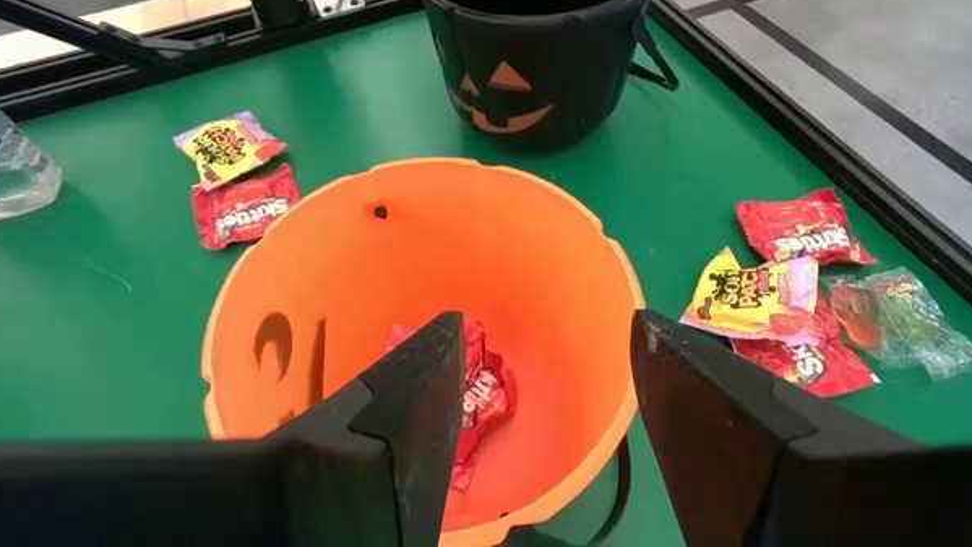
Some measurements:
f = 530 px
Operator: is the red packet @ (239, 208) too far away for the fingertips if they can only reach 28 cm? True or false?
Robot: true
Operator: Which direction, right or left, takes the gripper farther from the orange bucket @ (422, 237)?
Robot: right
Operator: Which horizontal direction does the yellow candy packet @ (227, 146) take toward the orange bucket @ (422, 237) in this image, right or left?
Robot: right
